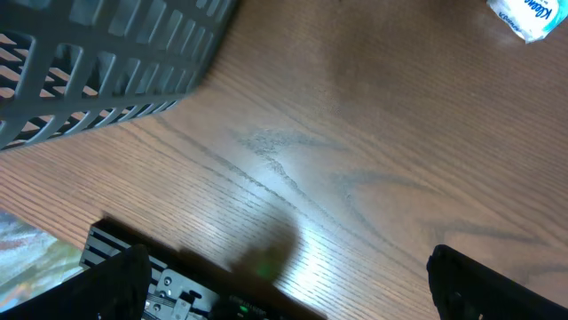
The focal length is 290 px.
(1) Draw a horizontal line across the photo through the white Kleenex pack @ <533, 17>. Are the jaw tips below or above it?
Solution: Below.
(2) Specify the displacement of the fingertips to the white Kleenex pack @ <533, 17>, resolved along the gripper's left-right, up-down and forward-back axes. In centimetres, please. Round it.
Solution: Right: 20 centimeters, up: 7 centimeters, forward: 19 centimeters.
